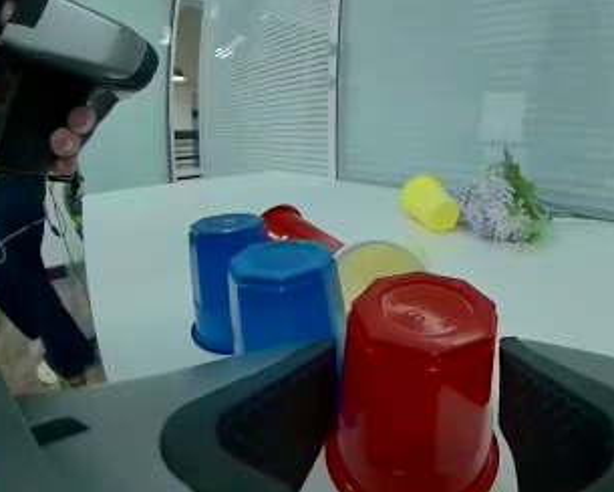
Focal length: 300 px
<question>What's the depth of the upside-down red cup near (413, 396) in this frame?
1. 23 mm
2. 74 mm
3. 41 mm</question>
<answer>2</answer>
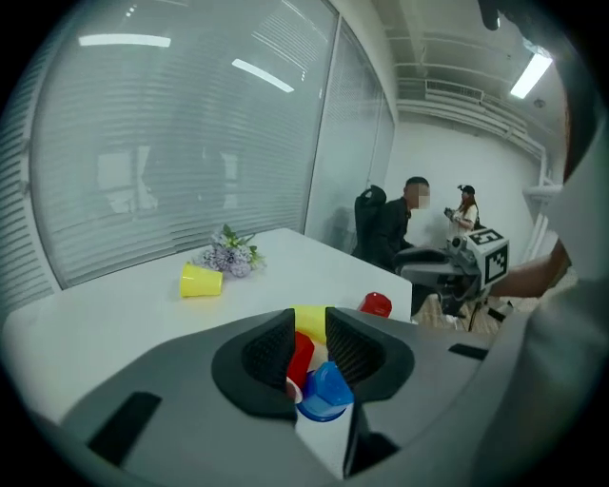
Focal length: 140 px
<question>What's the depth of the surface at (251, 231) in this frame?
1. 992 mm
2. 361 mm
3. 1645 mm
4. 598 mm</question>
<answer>4</answer>
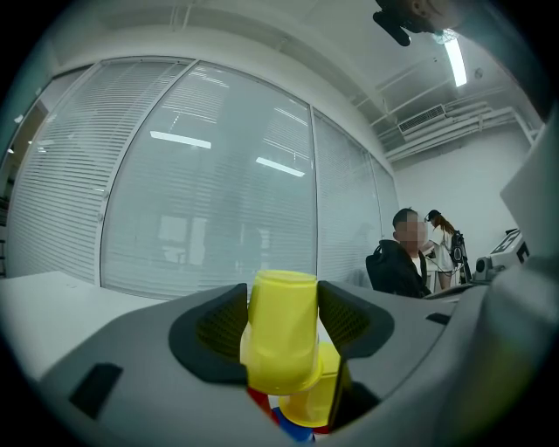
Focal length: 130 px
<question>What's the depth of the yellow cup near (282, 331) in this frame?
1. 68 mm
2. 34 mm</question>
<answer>1</answer>
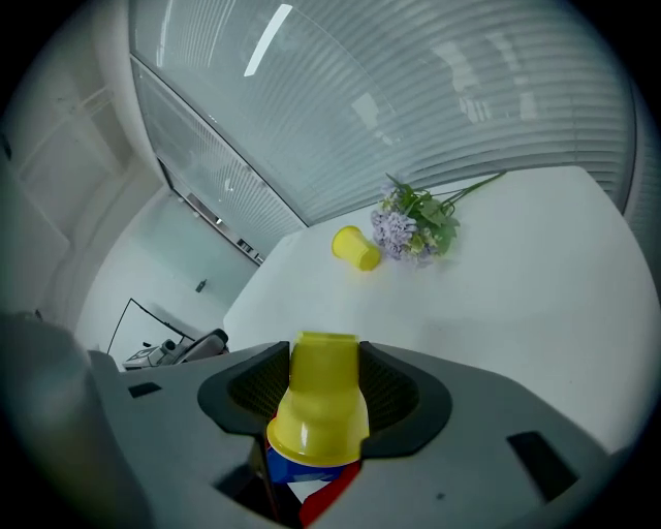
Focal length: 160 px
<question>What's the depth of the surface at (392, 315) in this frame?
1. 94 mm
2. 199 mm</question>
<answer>2</answer>
